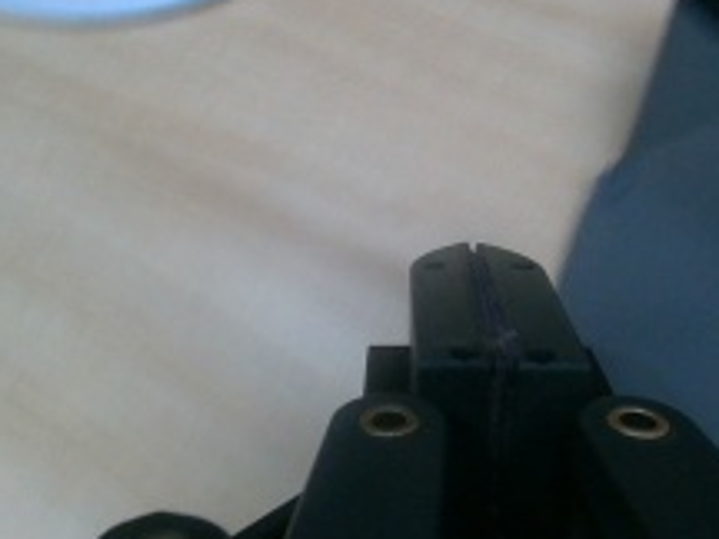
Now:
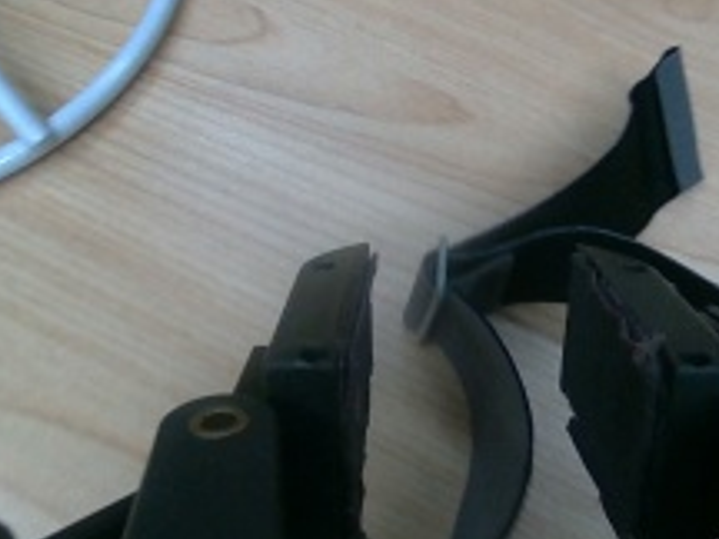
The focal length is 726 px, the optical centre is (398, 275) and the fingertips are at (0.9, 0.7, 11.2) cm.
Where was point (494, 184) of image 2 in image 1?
[601, 27]
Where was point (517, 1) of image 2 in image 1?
out of view
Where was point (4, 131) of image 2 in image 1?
out of view
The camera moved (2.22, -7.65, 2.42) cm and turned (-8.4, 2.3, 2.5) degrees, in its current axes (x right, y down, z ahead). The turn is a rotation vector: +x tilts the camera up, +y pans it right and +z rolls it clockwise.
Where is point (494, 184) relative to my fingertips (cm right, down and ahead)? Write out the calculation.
Match in image 1: (601, 27)
Lens distortion: small
With the camera's turn undone = (601, 27) rotated by (8.4, -2.3, -2.5) degrees = (568, -104)
Shift in y = -104 − 184 = -288 px
Pixels from centre = -104 − 275 = -379 px
Depth = (focal length × move down − pixels from centre × move ahead) / shift = (726 × (-7.65) − (-379) × 2.42) / (-288) = (-5553.9 − (-917.18)) / (-288) = -4636.72 / (-288) = 16.1 cm
Right of the camera = (x − centre x) × depth / focal length = (494 − 398) × 16.1 / 726 = 2.1 cm
Down from the camera = (y − centre y) × depth / focal length = (184 − 275) × 16.1 / 726 = -2.0 cm
Offset = (right, down, depth) − fingertips = (2.1, -2.0, 16.1) − (0.9, 0.7, 11.2) = (1.2, -2.7, 4.9) cm
Between the fingers? no
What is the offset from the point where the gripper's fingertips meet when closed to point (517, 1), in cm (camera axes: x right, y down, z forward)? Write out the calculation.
Match in image 1: out of view, so can't triangulate
Estimated depth ≈ 17.6 cm
Right of the camera = (x − centre x) × depth / focal length = (517 − 398) × 17.6 / 726 = 2.9 cm
Down from the camera = (y − centre y) × depth / focal length = (1 − 275) × 17.6 / 726 = -6.6 cm
Offset = (right, down, depth) − fingertips = (2.9, -6.6, 17.6) − (0.9, 0.7, 11.2) = (2.0, -7.3, 6.4) cm
Between the fingers? no
